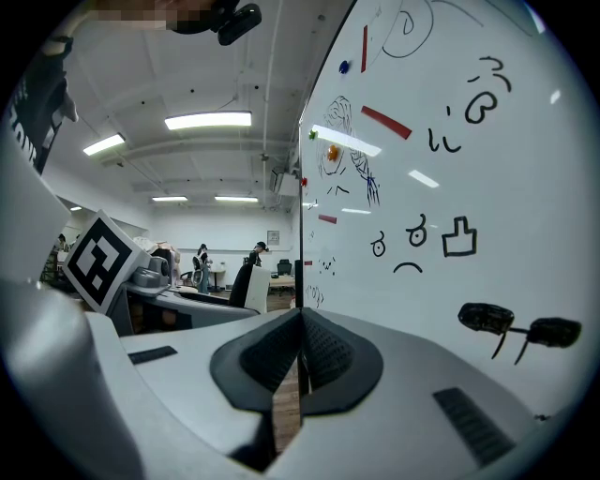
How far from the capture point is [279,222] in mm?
4759

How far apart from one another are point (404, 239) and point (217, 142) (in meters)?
3.38

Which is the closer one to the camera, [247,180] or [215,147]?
[215,147]

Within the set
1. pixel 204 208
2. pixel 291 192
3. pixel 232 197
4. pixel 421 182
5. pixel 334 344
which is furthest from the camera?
pixel 204 208

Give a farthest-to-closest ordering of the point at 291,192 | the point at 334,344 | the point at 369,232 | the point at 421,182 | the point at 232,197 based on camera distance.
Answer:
1. the point at 232,197
2. the point at 291,192
3. the point at 369,232
4. the point at 421,182
5. the point at 334,344

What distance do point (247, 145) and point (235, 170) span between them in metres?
0.89

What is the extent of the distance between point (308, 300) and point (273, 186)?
130.88 inches

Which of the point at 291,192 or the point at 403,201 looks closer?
the point at 403,201

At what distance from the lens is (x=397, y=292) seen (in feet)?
0.37

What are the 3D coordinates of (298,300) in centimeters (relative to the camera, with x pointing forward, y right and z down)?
(41.6, -1.1, 18.7)

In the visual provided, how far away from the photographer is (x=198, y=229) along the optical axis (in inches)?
162.51

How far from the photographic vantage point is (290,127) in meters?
2.12

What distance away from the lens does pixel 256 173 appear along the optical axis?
332.9 centimetres

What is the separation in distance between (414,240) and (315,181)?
0.925ft

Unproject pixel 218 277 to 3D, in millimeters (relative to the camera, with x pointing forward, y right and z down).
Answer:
(4280, -2810, 1249)

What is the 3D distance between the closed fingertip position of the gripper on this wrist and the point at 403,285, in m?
0.10

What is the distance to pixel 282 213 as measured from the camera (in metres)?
4.79

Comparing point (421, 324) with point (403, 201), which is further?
point (403, 201)

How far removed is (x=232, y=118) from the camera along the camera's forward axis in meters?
1.31

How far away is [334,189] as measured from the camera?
24.0 centimetres

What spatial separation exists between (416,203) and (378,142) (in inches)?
3.58

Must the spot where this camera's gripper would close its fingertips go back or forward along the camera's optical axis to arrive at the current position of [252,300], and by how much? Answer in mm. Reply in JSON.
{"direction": "forward", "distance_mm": 30}

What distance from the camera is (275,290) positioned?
4.33 meters

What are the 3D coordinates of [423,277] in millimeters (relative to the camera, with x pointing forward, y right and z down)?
(90, 95, 30)

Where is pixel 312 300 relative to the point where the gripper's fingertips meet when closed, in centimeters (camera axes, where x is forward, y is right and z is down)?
(21.8, 3.2, 9.3)

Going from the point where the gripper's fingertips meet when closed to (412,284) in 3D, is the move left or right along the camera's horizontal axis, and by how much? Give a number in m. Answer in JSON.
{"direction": "right", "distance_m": 0.100}

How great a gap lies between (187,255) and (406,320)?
5.60 m
